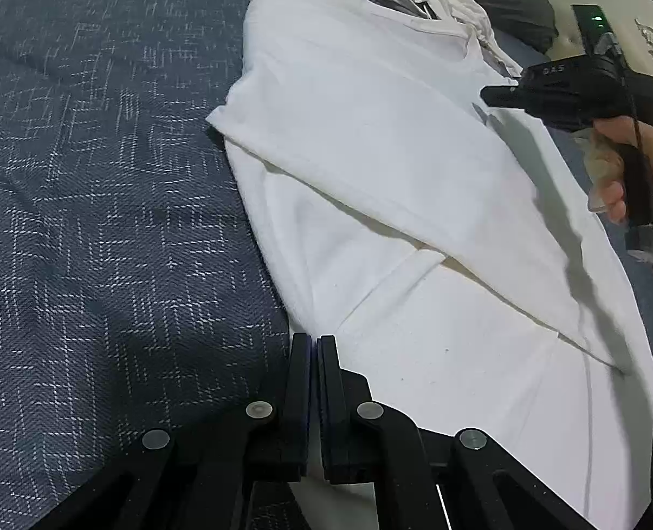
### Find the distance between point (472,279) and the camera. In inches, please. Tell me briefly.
The depth is 7.1 inches.

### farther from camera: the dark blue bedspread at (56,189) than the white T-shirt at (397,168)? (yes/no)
No.

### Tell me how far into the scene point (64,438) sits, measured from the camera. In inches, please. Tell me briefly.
Roughly 2.8 inches from the viewpoint.

